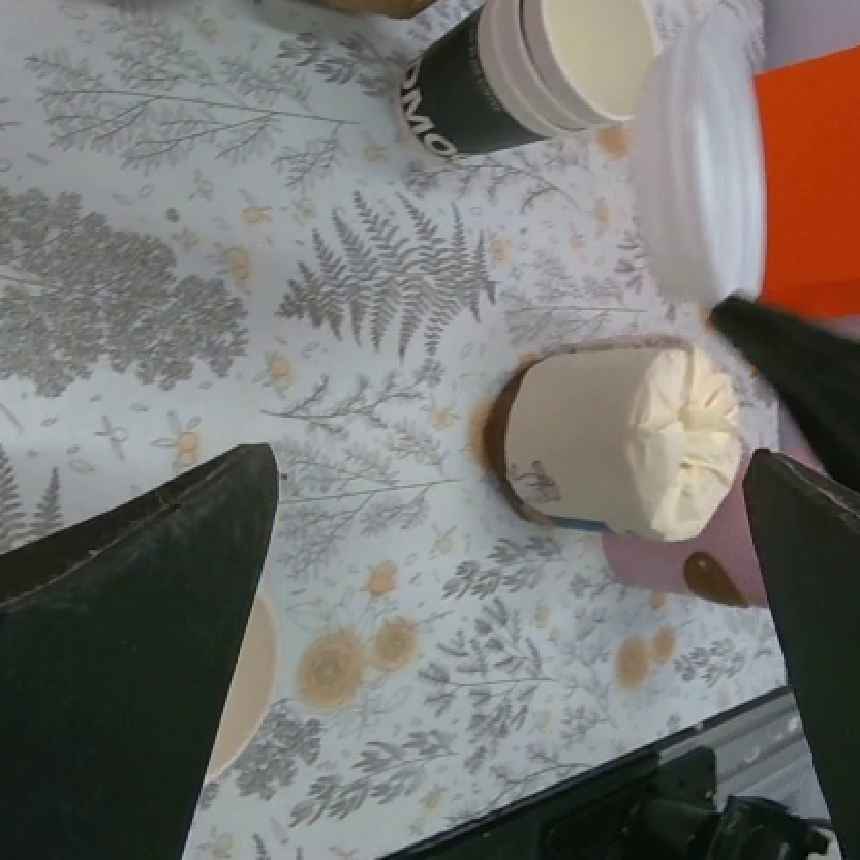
Input: Relative to the hand, does the white lid seen at [697, 158] fall on the left or right? Reply in plain English.
Output: That's right.
Input: Determine the left-right offset of the cup seen at [588, 27] from the fingertips. (Unit: centimeters) No need to be exact. Reply in plain English.
Output: Around 3 cm to the right.
Input: How far in the gripper's pointing direction does the white lid seen at [697, 158] lie beyond the fingertips (centimeters)? No need to be exact. Reply in plain English.
Output: That'd be 9 cm.
